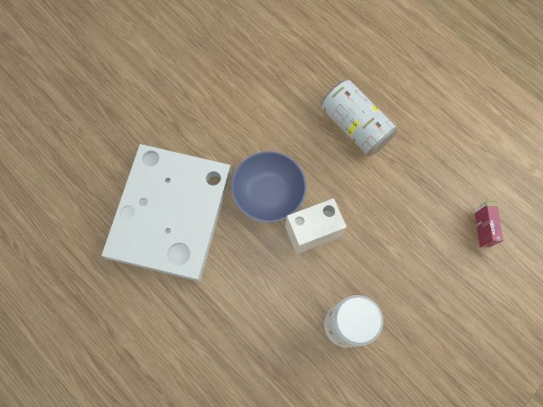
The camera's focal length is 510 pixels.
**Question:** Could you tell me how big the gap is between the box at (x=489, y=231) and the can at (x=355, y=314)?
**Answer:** around 0.224m

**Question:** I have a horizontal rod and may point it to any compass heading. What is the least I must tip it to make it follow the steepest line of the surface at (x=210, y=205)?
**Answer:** around 0°

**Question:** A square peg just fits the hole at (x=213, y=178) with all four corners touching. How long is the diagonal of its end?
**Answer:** around 0.025m

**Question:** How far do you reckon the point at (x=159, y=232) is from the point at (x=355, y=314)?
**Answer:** around 0.331m

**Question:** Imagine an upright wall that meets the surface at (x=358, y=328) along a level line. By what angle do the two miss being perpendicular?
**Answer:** around 0°

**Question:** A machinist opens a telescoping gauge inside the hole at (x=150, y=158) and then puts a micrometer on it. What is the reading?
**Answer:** around 0.028m

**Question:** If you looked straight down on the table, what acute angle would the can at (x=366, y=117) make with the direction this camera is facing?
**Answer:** around 43°

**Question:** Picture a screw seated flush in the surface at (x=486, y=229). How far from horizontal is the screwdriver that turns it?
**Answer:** around 1°

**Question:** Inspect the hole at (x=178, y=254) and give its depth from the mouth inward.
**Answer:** around 0.008m

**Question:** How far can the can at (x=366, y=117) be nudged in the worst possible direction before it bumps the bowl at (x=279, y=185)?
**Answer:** around 0.100m

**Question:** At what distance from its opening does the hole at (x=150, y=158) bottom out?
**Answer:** around 0.011m

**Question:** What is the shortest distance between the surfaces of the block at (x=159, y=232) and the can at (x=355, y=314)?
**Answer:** around 0.204m

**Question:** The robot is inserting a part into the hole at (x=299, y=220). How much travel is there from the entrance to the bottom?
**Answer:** around 0.009m

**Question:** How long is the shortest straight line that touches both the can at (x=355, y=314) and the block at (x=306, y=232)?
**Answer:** around 0.098m

